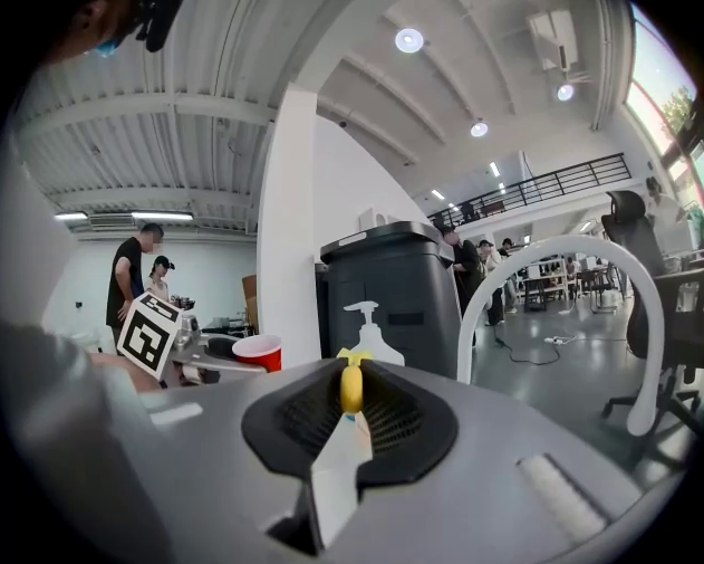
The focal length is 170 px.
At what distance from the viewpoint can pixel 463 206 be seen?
465.1 cm

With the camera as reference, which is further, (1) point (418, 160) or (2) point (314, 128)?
(1) point (418, 160)

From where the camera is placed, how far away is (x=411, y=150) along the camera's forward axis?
4631 millimetres

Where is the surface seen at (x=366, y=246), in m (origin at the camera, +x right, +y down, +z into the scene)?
(0.053, -0.132, 0.607)

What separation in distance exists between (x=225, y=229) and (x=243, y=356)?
400.9 cm

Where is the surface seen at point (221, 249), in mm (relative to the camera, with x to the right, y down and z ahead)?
(-2725, -651, 2970)

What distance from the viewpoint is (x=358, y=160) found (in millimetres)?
2335

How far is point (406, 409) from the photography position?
0.201 ft

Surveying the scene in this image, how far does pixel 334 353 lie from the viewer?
2.478ft

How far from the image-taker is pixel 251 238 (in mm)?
3334

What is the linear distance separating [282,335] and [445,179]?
20.597 ft

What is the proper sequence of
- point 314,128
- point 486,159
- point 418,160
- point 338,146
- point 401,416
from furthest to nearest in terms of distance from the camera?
point 418,160 > point 486,159 > point 338,146 > point 314,128 > point 401,416

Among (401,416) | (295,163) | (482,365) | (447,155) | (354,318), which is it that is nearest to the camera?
(401,416)

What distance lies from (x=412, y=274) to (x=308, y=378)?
1.690 ft

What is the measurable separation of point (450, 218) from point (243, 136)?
6002mm

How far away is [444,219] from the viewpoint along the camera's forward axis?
5.285 metres

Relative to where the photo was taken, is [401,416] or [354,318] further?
[354,318]

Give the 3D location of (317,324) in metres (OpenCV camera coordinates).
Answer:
(-0.155, 0.191, 0.736)

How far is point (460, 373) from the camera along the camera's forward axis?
158 mm

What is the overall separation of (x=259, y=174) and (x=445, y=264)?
239.4 centimetres

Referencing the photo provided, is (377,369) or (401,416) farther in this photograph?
(377,369)

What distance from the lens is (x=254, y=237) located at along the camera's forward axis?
11.075 ft

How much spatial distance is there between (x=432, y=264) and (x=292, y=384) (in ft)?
1.833
